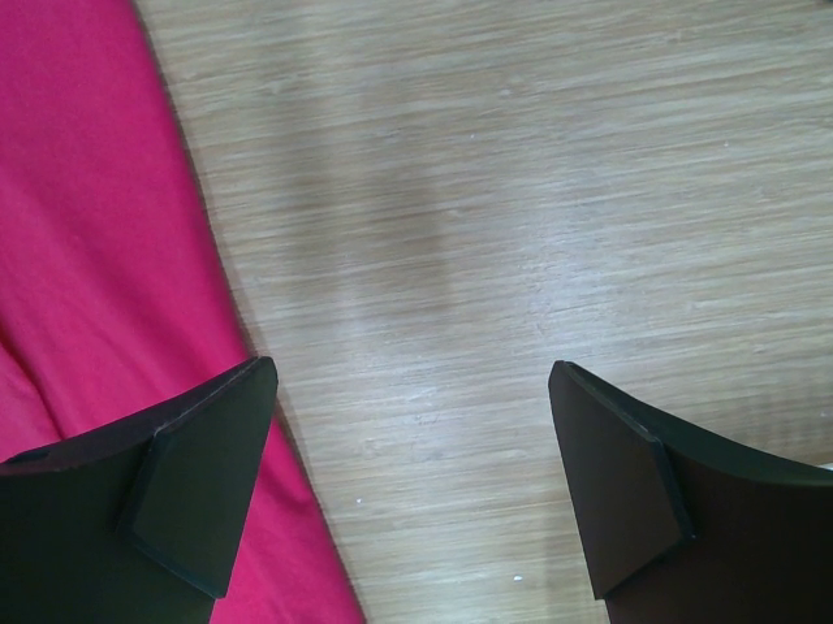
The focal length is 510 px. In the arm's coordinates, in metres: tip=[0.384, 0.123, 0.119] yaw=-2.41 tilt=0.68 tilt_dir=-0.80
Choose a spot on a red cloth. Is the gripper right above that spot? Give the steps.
Red cloth: at (117, 308)
Going straight down, the gripper lands at: (420, 306)
Gap right in the picture ~ -0.148 m
Gap up in the picture ~ -0.002 m
Picture right, in the arm's axes = (cos(yaw), sin(yaw)) = (cos(-2.41), sin(-2.41)) = (-0.744, -0.668)
Picture up, in the arm's axes = (-sin(yaw), cos(yaw)) = (0.668, -0.744)
Move = gap right * picture right + gap up * picture up = -0.148 * (-0.744, -0.668) + (-0.002) * (0.668, -0.744) = (0.109, 0.100) m
Goal = tip + move = (0.384, 0.123) + (0.109, 0.100) = (0.493, 0.223) m
Distance to move = sqrt(0.109**2 + 0.100**2) = 0.148 m
Lined up (within 0.02 m)? 0.148 >= 0.02, so no
